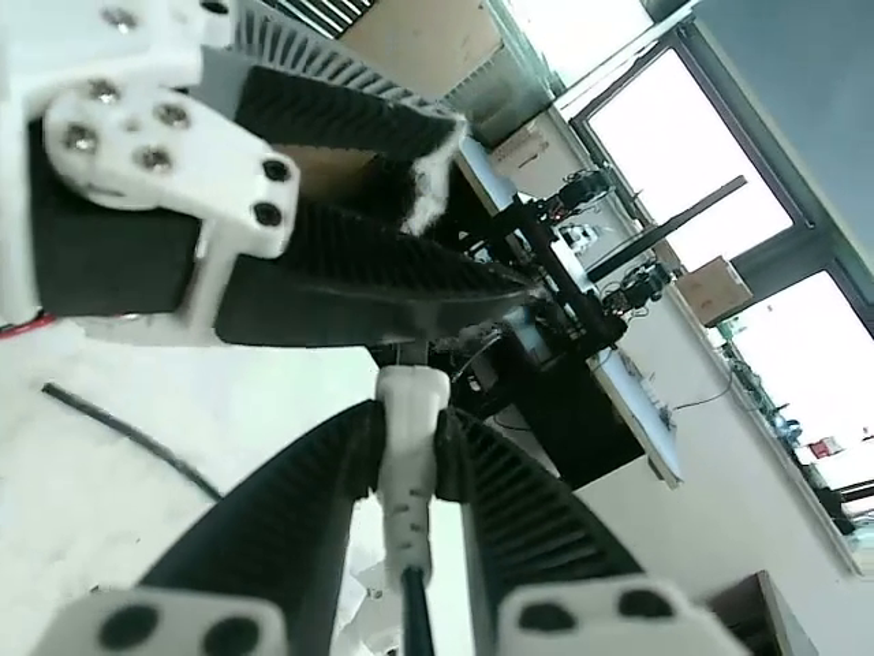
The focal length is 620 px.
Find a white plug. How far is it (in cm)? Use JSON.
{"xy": [411, 443], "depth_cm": 12.2}
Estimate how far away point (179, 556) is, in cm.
8.6
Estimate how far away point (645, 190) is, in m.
2.176
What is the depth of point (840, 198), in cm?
187.0
